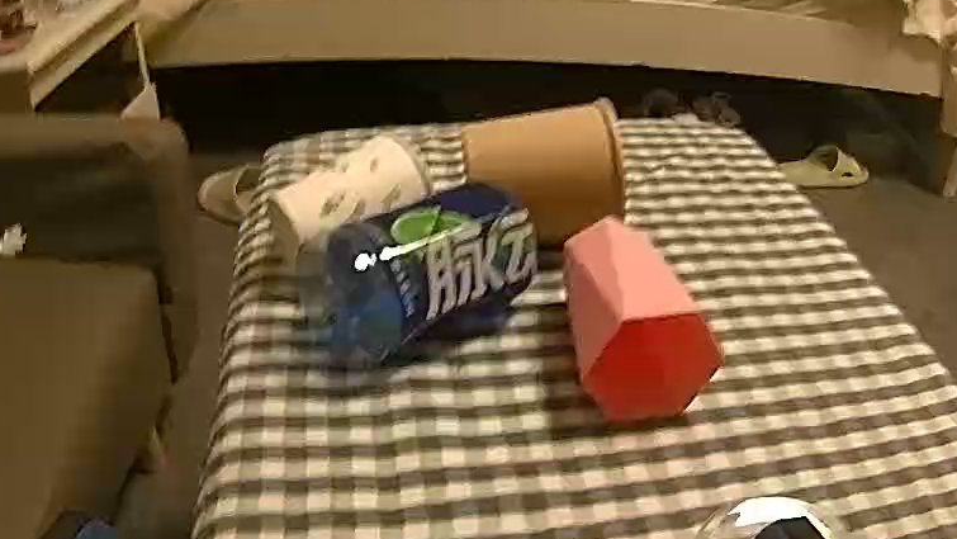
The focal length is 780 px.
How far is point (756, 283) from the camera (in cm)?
44.3
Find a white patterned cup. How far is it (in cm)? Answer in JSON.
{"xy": [347, 194], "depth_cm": 41.8}
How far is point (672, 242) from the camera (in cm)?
47.9
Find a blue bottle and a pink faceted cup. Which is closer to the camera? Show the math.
Blue bottle: at (422, 288), depth ≈ 36.5 cm
Pink faceted cup: at (640, 331), depth ≈ 33.0 cm
Depths: 33.0 < 36.5
Closer: pink faceted cup
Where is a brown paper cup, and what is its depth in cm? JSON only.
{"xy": [543, 166], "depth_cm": 42.7}
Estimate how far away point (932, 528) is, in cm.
29.6
